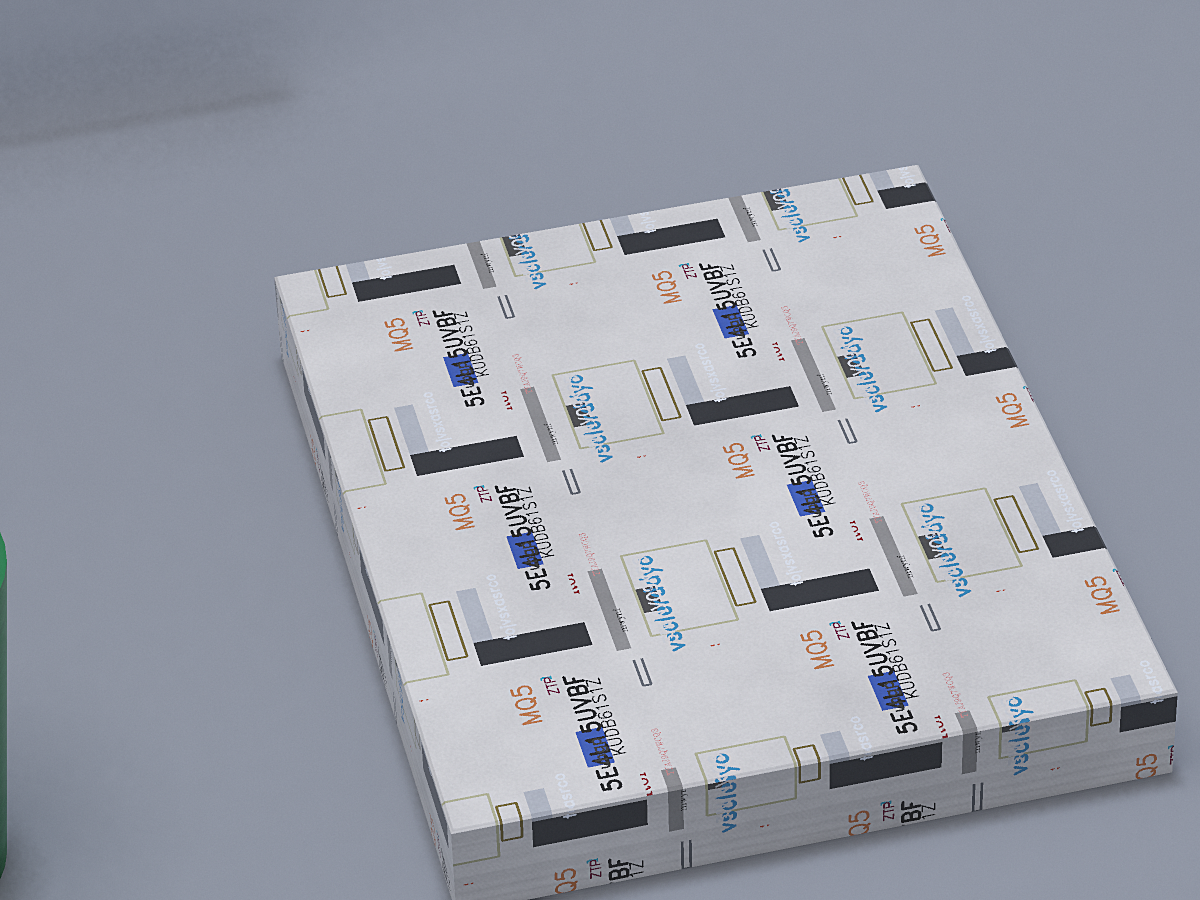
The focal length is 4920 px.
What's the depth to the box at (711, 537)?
about 126 centimeters
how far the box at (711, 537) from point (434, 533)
about 7 centimeters
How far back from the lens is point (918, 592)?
about 125 centimeters
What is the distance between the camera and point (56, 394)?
about 136 centimeters
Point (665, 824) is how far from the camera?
about 120 centimeters
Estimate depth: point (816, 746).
about 121 centimeters
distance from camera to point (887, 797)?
about 122 centimeters
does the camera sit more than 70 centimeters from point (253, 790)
yes
